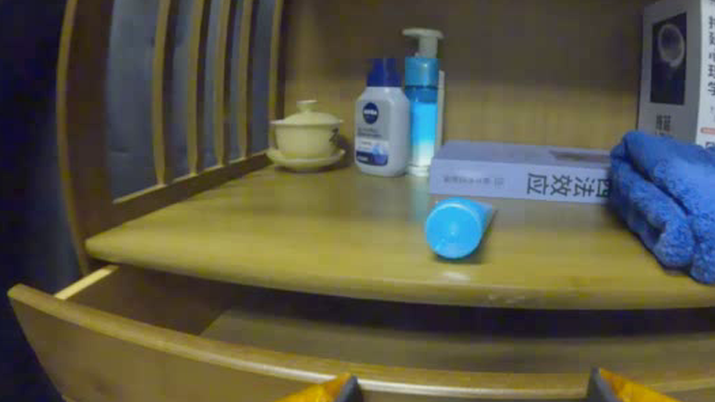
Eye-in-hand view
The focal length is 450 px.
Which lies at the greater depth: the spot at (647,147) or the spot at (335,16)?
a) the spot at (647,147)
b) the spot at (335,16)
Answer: b)
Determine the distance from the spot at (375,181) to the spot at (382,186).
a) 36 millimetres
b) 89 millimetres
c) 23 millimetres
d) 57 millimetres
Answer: c)
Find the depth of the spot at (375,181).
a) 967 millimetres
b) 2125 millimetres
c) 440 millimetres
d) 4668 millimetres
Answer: c)
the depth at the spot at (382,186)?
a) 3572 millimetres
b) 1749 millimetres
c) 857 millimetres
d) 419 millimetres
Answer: d)
